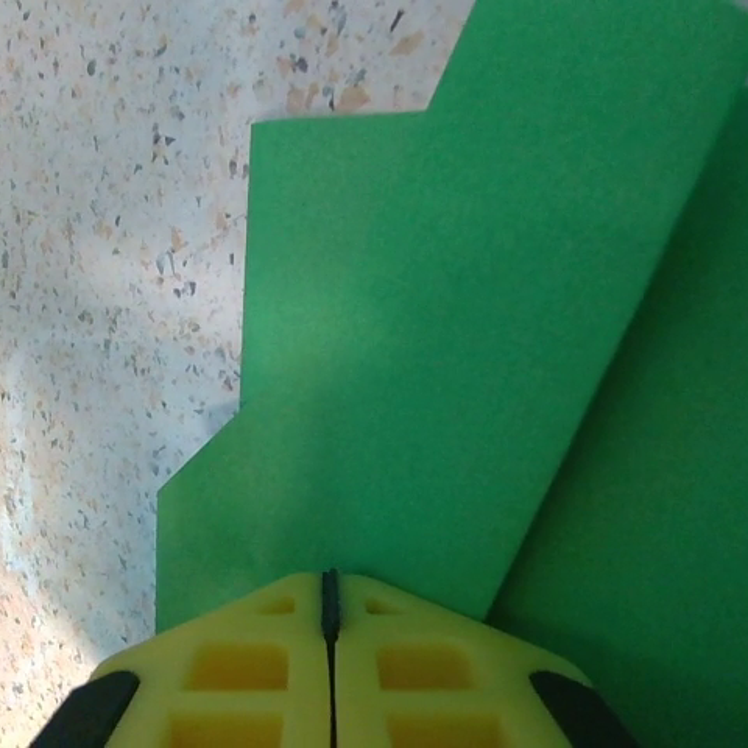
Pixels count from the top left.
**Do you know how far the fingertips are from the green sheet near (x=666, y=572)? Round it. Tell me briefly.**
0.05 meters in a straight line.

